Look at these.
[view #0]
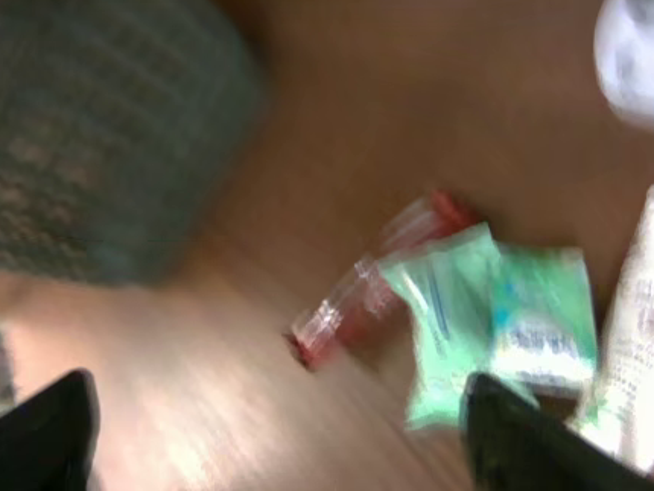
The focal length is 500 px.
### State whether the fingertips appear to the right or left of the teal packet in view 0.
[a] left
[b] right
a

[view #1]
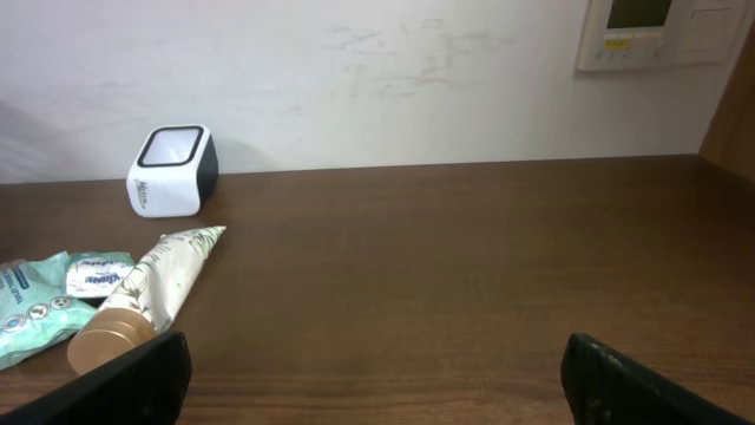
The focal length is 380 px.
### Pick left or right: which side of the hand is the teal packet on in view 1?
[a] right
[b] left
b

